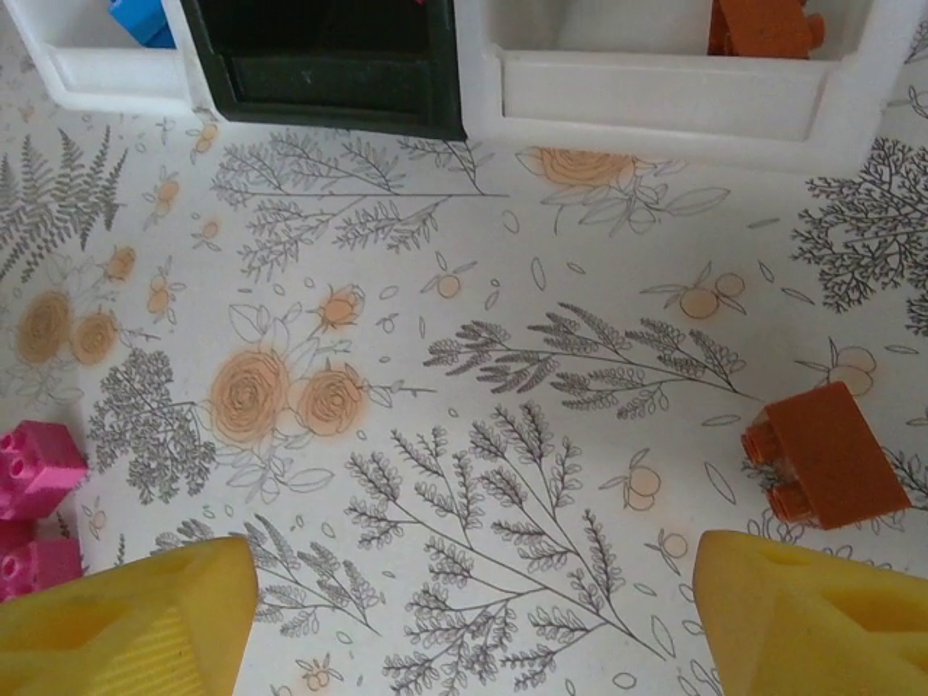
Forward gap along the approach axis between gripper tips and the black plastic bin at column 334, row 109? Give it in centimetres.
16.9 cm or so.

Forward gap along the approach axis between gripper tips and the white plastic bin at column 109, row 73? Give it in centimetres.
22.7 cm or so.

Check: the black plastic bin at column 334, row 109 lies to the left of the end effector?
Yes.

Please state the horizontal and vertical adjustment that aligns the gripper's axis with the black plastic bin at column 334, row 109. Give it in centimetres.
Move 5.2 cm left and 6.3 cm up.

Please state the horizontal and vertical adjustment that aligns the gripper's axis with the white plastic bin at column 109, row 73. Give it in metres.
Move 0.169 m left and 0.077 m up.

